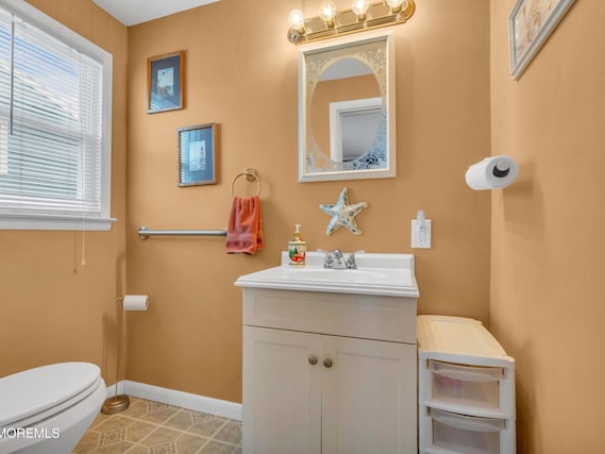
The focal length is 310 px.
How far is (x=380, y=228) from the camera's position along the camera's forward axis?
61.0 inches

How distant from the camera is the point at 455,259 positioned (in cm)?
145

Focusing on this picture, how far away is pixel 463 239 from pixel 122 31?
2.46 meters

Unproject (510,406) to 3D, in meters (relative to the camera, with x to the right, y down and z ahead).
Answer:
(0.64, 0.55, 0.97)

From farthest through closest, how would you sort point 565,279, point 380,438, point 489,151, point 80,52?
point 80,52, point 489,151, point 380,438, point 565,279

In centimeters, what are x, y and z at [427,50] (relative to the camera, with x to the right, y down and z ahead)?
(59, -84, 148)

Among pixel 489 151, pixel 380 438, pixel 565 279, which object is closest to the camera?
pixel 565 279

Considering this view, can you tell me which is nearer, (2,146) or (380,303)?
(380,303)

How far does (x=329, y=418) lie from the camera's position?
3.66 feet

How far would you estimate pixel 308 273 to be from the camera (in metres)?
1.45

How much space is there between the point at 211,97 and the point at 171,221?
2.67ft

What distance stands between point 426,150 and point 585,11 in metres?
0.81

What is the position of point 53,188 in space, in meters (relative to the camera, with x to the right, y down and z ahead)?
(-1.35, -0.21, 1.63)

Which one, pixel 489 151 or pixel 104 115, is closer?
pixel 489 151

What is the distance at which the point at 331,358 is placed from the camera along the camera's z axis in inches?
43.7

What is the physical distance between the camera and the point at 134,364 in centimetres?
202

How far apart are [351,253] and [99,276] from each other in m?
1.54

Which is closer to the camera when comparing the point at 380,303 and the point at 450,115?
the point at 380,303

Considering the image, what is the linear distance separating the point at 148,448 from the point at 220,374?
473mm

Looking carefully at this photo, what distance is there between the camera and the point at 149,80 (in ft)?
6.60

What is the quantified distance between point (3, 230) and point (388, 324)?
5.76 ft

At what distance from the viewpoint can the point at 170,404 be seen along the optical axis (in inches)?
75.5

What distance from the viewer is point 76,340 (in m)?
1.72
